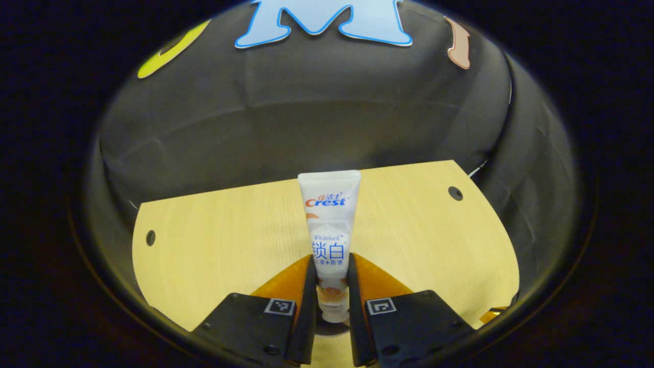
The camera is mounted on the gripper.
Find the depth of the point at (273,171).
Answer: 17.8 inches
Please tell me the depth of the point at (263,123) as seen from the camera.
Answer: 13.4 inches
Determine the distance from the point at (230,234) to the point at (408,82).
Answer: 23.9 inches
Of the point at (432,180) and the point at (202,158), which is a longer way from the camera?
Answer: The point at (432,180)
